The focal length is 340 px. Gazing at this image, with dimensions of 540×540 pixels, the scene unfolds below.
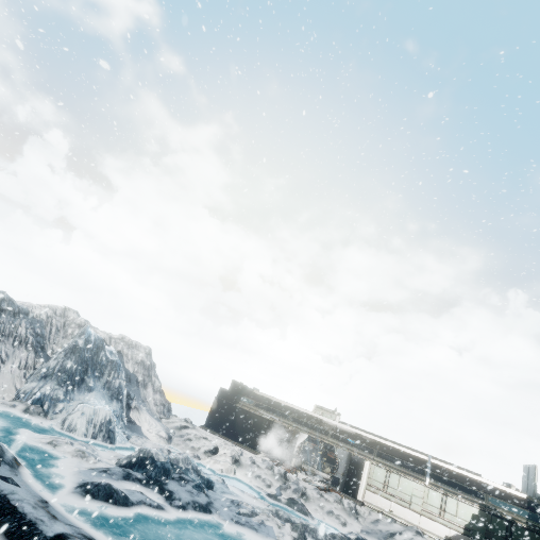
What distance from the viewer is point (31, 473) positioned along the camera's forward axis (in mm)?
11480

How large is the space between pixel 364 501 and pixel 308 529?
33.7 feet

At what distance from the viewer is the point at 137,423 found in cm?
2359

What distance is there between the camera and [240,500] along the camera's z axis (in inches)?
697

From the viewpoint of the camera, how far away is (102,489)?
454 inches

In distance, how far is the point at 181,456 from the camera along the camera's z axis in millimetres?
16695

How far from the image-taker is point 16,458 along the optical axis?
11.7 m

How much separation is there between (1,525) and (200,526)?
7.47 m

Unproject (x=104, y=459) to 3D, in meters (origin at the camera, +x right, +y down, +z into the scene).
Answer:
(-7.51, 8.62, 15.19)

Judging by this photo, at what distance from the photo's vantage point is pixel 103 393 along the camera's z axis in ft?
73.7

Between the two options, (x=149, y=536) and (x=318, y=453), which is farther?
(x=318, y=453)

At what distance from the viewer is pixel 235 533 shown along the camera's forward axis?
44.5ft

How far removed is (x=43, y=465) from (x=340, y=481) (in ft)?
67.7

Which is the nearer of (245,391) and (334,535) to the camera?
(334,535)

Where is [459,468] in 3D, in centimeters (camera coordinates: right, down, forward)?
(1577, 1662, 2912)

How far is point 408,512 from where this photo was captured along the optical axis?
2358 cm

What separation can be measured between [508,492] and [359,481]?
10.2m

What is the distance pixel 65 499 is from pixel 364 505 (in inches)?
841

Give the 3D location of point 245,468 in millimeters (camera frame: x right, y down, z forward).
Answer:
(-1774, 13699, 23452)

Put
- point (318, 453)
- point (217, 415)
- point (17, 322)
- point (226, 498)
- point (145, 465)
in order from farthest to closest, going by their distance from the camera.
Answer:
point (318, 453), point (217, 415), point (17, 322), point (226, 498), point (145, 465)

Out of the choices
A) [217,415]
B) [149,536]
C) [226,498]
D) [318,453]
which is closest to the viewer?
[149,536]

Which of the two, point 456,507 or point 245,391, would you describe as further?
point 245,391

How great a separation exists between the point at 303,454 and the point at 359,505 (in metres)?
11.5
